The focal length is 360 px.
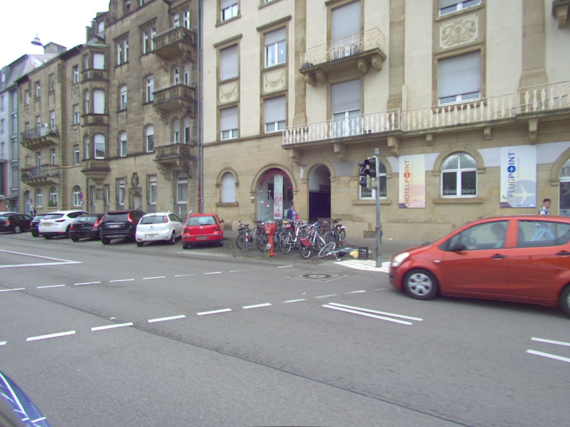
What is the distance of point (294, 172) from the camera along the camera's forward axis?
18.6 m

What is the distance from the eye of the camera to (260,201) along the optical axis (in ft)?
68.6

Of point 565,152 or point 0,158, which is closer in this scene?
point 565,152

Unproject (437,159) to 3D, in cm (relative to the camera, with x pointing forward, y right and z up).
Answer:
(1443, 626, 215)

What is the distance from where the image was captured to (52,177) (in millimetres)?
34998

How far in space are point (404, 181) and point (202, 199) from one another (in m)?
12.9

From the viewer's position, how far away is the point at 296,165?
1854 cm

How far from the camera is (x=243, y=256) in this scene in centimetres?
1253

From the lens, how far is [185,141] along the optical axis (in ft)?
79.8

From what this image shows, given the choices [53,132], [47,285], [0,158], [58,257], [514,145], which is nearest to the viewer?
[47,285]

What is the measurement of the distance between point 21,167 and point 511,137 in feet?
153

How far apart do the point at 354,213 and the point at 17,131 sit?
42.0 metres

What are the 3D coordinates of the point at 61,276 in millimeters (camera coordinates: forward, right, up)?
(9110, -5645, -1545)

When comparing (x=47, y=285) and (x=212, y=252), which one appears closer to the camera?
(x=47, y=285)

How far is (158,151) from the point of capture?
2385cm

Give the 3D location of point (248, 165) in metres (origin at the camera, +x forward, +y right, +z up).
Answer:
(20.53, -2.13, 2.69)

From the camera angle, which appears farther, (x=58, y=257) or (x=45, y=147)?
(x=45, y=147)

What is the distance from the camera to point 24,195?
40.0m

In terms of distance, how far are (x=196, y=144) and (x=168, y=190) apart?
13.2ft

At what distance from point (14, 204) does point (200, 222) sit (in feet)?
133

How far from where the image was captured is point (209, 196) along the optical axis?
2245 cm

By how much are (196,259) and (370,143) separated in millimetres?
9129

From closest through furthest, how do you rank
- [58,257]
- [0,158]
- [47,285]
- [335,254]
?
[47,285], [335,254], [58,257], [0,158]
